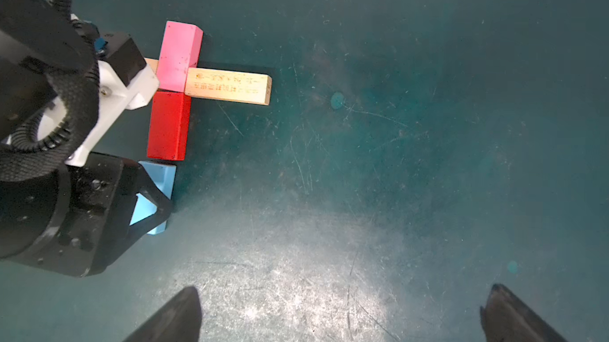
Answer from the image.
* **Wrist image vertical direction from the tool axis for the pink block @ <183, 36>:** Up.
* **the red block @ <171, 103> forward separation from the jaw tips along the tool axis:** 7.9in.
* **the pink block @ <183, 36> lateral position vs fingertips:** Left by 5.7in.
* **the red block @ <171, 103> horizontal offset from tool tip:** Left by 6.1in.
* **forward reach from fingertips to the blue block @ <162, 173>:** 6.7in.
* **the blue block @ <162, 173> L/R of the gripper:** Left.
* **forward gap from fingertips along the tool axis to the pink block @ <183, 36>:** 9.0in.
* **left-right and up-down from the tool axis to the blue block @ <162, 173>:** Left by 6.3in, then down by 2.5in.
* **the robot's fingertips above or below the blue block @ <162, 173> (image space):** Below.
